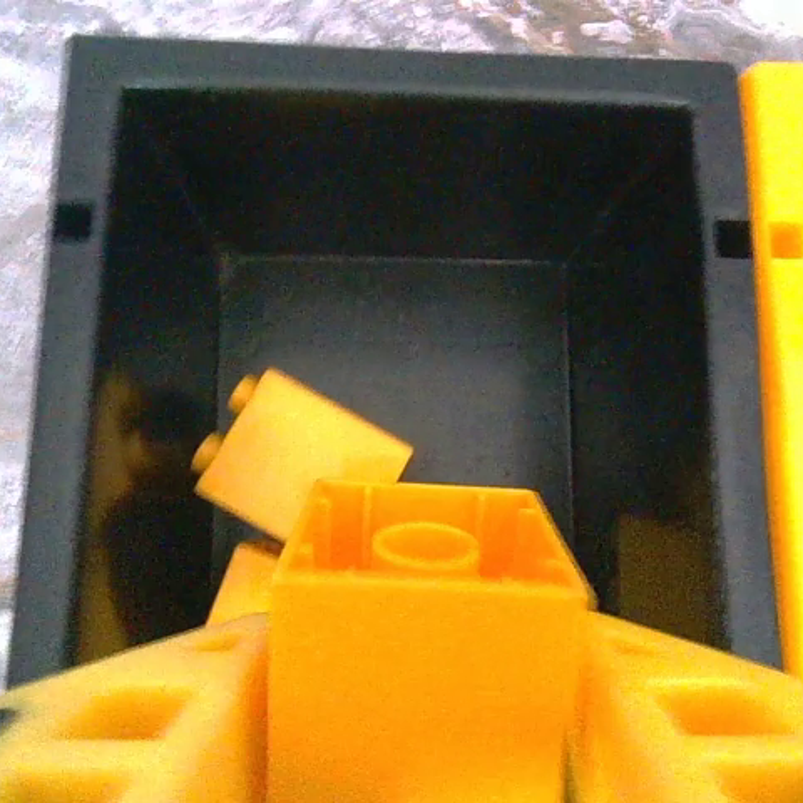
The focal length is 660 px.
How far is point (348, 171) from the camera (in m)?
0.140
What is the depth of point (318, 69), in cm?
11.4
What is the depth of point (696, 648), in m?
0.077
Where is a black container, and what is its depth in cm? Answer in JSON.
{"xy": [491, 250], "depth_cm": 18.2}
